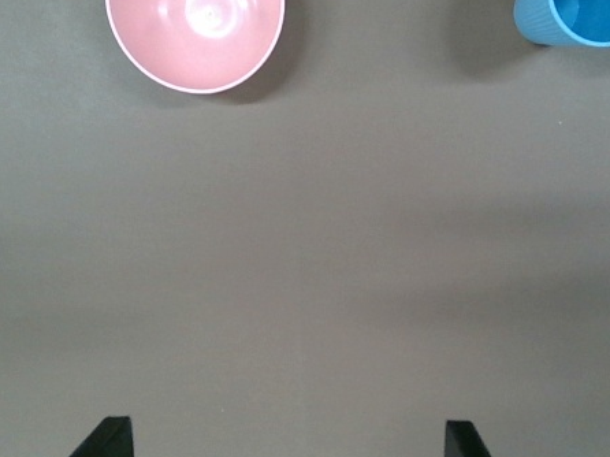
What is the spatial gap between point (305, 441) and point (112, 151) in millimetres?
341

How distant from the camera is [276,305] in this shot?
0.509 metres

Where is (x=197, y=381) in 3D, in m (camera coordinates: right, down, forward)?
(-0.107, 0.152, 0.530)

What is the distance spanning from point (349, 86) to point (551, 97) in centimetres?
17.9

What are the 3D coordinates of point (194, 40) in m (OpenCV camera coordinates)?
(-0.092, -0.158, 0.452)

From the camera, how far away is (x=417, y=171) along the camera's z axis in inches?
18.74

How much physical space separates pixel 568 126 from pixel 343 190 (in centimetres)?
20.8

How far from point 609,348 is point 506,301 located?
11.8cm

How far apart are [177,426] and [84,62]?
1.180 feet

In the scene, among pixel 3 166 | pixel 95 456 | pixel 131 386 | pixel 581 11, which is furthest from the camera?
pixel 131 386

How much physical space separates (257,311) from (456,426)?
1.253 ft

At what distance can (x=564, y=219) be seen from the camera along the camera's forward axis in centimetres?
48.0

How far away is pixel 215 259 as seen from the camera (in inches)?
19.73

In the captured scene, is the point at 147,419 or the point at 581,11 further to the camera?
the point at 147,419

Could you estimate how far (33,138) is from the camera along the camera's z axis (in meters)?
0.485

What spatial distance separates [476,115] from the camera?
0.463 m

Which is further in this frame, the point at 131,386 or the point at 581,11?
the point at 131,386

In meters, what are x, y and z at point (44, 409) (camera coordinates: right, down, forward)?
(-0.265, 0.185, 0.545)

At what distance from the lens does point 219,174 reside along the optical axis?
0.484 m

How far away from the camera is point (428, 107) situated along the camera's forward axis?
464mm

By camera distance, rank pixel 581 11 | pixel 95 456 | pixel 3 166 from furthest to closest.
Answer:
1. pixel 3 166
2. pixel 581 11
3. pixel 95 456

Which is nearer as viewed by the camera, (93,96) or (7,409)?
(93,96)

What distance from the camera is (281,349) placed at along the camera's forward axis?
1.701 ft
